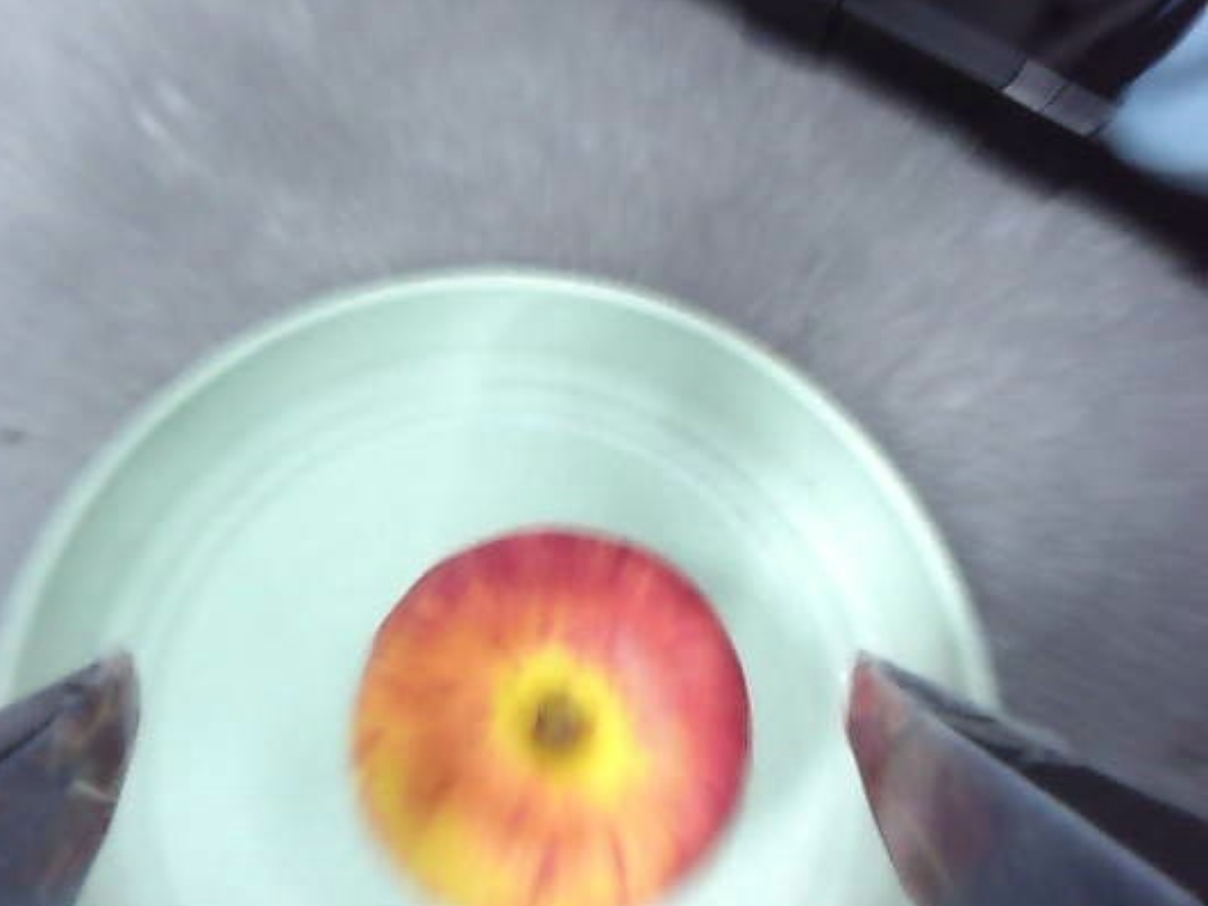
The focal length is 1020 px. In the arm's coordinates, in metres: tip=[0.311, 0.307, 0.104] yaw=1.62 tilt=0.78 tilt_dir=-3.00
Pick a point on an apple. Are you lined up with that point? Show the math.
Apple: pixel (550, 725)
Where the gripper would land if lowered straight down: (510, 715)
Gap right in the image ≈ 0.006 m
Gap up in the image ≈ -0.001 m
Image right, in the arm's axes = (cos(yaw), sin(yaw)) = (cos(1.62), sin(1.62)) = (-0.049, 0.999)
Image up, in the arm's axes = (-sin(yaw), cos(yaw)) = (-0.999, -0.049)
Move = gap right × image right + gap up × image up = 0.006 × (-0.049, 0.999) + (-0.001) × (-0.999, -0.049) = (0.001, 0.006) m
Target = tip + move = (0.311, 0.307) + (0.001, 0.006) = (0.312, 0.313) m
Length of the move = √(0.001² + 0.006²) = 0.006 m
Lined up (within 0.02 m)? 0.006 < 0.02, so yes
